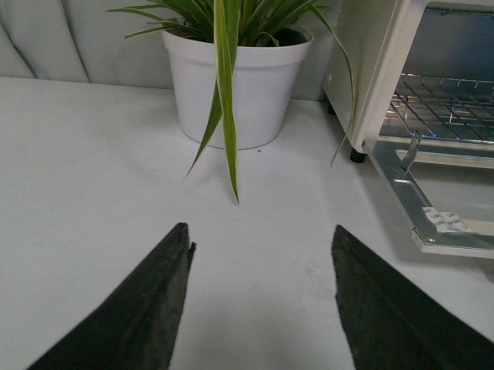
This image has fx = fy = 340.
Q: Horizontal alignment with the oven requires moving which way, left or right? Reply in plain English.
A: Relative to my fingers, the oven is on my right.
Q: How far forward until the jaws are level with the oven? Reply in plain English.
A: The forward distance from the fingertips along the tool axis to the oven is 23.6 cm.
